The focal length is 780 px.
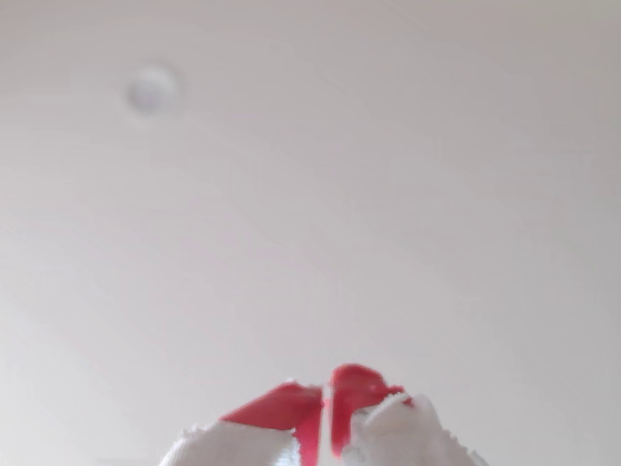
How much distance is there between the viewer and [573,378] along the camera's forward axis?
0.562 m

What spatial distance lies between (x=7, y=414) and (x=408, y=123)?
36.7cm

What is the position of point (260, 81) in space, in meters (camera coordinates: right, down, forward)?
(-0.036, -0.113, 0.570)

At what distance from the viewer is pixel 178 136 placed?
0.554m

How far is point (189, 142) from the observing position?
1.818 feet

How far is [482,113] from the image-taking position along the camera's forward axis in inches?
23.31

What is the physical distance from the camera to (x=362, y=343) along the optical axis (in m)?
0.545

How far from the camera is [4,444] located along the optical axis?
19.55 inches

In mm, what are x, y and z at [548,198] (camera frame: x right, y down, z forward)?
(189, -27, 586)

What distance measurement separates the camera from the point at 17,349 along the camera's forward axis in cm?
51.0

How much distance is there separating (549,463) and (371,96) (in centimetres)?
31.5

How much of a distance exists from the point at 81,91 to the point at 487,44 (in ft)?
1.065

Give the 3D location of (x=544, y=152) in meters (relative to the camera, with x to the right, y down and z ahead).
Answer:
(0.189, -0.064, 0.593)

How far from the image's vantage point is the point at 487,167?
58.4 cm

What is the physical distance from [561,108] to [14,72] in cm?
43.7

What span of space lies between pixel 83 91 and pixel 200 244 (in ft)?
0.476

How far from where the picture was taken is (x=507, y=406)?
0.550 metres

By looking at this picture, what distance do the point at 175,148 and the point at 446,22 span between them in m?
0.242
